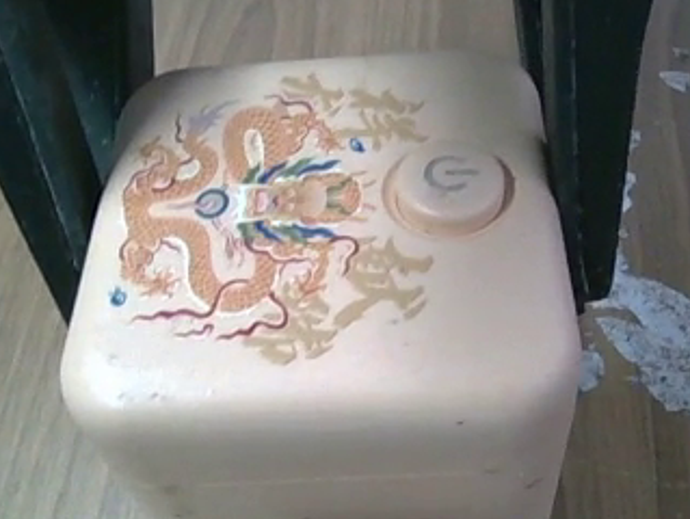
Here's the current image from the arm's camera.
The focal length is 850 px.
How far does the camera sit from the surface at (580, 453)? A rough figure will do. Tell me briefly.
Answer:
Somewhere near 7 in.
distance camera the surface at (195, 165)
A rough figure will do. Answer in a sentence.
Answer:
The depth is 4 in.
Looking at this photo, what's the depth of the surface at (228, 470)? A rough figure will do. Tell me briefly.
Answer:
Looks like 4 in.
Looking at this photo, what's the depth of the surface at (433, 511)? A rough figure will do. Tell me briefly.
Answer:
Somewhere near 4 in.
Give the depth of the surface at (509, 215) relative to the camera. A rough figure will do. Tell me briefly.
Answer:
Estimated at 4 in.
